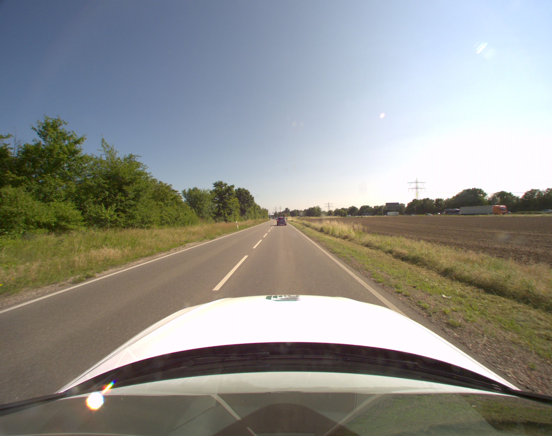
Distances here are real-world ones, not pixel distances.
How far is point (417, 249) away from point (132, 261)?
11.1 metres

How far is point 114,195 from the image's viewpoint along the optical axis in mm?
12638

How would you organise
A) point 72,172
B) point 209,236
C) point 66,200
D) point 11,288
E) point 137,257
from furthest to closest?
point 209,236 → point 72,172 → point 66,200 → point 137,257 → point 11,288

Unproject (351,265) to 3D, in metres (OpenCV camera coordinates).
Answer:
(2.24, 1.50, 6.45)

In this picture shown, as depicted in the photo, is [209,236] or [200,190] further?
[200,190]

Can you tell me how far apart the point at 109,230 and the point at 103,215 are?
0.84m

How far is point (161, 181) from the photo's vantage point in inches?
692

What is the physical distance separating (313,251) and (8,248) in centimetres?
1080

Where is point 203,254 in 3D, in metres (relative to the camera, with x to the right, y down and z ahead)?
(-3.15, 1.56, 8.56)

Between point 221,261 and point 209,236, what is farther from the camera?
point 209,236

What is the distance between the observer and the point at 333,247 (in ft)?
33.4

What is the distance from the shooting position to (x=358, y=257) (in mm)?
7654

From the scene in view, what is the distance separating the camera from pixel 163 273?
5.70 meters

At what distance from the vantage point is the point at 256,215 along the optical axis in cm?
7701

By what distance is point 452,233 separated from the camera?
22201mm

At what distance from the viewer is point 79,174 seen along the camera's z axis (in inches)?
420

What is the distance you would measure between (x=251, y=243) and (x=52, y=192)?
978 cm

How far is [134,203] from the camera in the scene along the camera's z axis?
12.7 meters

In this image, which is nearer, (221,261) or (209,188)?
(221,261)

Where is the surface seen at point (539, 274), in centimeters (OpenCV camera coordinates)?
(583, 128, 463)

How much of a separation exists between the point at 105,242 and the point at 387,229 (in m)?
32.0

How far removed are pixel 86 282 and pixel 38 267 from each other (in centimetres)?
171

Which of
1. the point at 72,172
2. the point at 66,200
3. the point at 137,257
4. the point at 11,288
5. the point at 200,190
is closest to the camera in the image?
the point at 11,288
